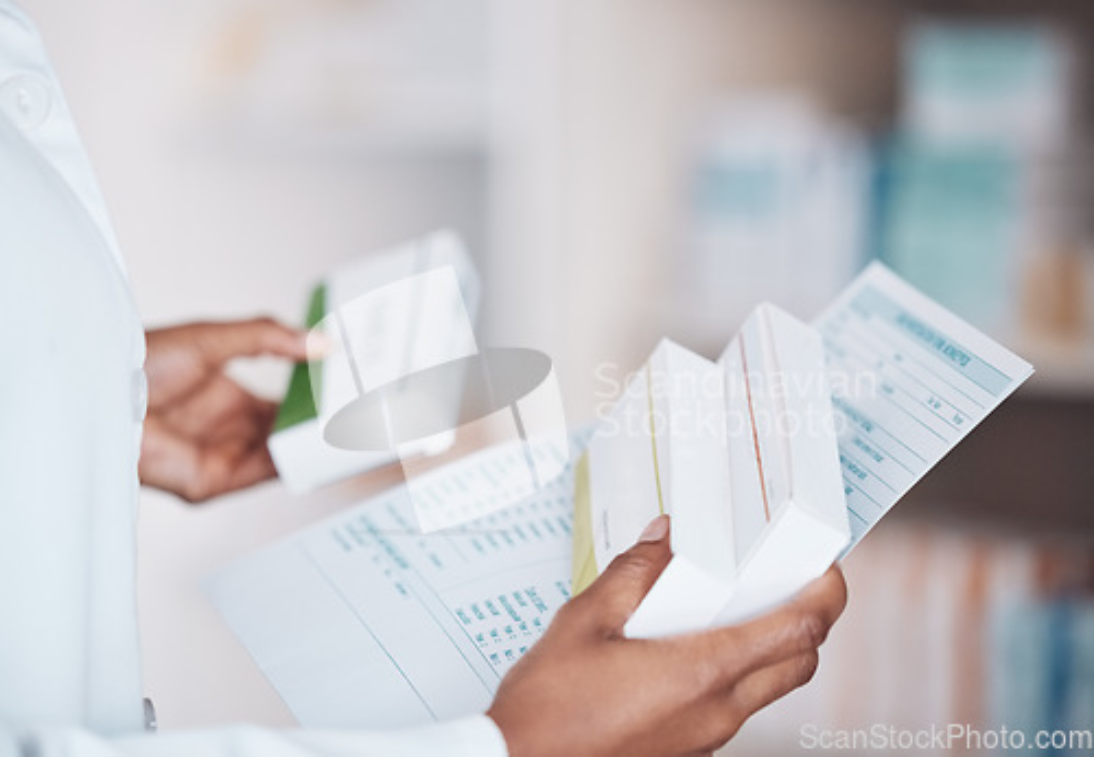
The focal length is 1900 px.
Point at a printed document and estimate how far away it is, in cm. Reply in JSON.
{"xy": [517, 561], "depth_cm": 68.1}
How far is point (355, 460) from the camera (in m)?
0.79
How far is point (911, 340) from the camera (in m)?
0.64
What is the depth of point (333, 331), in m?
0.82
